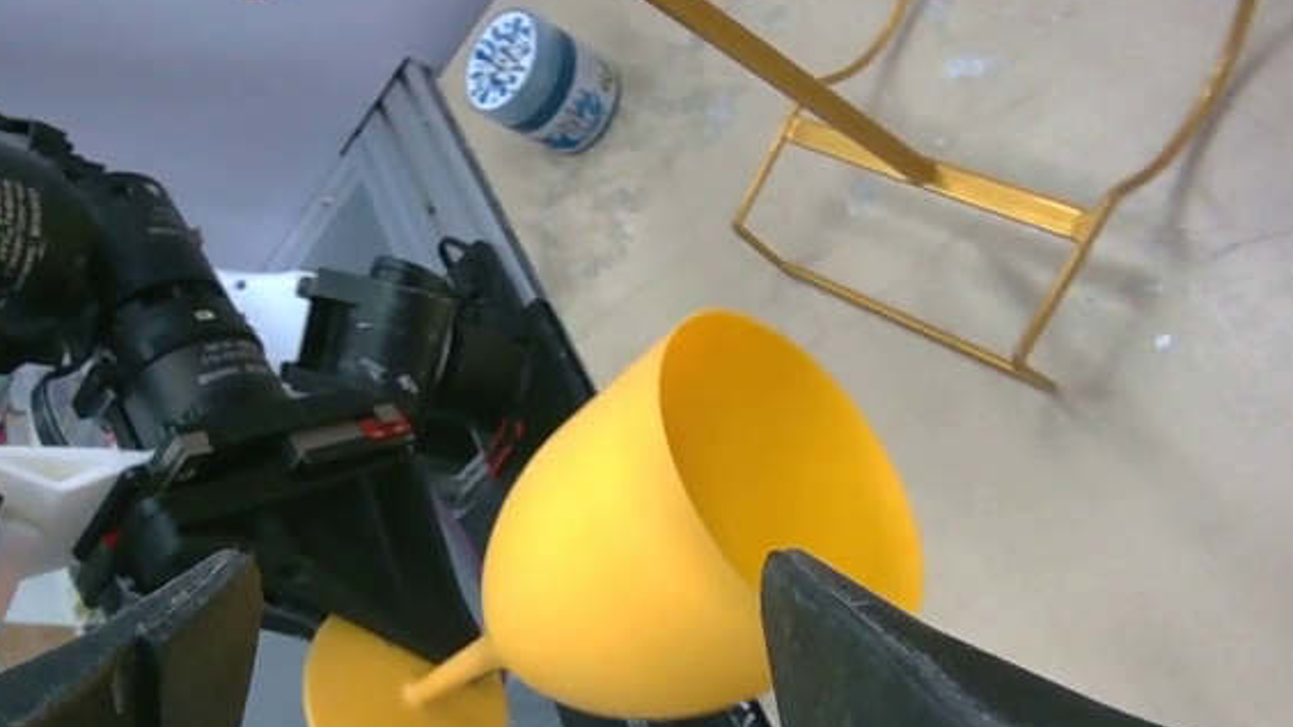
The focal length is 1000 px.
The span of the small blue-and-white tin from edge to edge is 60 mm.
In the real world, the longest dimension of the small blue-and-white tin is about 92 mm.
